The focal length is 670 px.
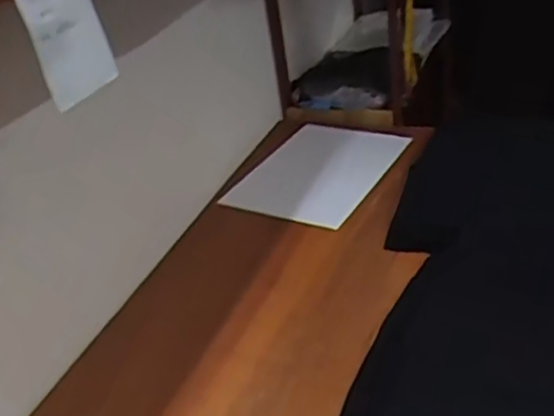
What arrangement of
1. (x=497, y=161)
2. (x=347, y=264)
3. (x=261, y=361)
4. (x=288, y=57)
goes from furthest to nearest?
(x=288, y=57), (x=497, y=161), (x=347, y=264), (x=261, y=361)

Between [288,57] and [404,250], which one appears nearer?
[404,250]

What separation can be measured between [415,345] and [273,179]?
812mm

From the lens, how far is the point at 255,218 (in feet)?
4.436

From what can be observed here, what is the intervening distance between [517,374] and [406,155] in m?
0.637

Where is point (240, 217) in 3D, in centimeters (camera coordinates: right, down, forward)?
(-7.5, 1.8, 136.7)

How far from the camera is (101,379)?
3.441ft

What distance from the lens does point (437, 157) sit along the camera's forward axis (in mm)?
1477

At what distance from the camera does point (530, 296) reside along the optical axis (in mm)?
989

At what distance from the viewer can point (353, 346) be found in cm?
106.6

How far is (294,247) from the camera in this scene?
1.210 m

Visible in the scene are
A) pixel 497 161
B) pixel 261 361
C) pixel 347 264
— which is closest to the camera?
pixel 261 361

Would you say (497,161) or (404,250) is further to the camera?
(497,161)

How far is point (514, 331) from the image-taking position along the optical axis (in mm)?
960

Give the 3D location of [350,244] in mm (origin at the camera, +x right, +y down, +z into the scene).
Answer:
(138, 68, 1244)

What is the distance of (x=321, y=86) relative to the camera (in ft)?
5.524

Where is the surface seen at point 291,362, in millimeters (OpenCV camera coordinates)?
(22, 233, 1014)

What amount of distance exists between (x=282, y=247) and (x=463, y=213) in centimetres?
38.2

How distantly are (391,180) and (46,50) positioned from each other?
3.122 ft

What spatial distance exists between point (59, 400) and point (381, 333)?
49.9 centimetres

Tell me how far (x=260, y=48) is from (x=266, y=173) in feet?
1.090

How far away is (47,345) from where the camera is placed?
110.4 cm

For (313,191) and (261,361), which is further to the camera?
(313,191)
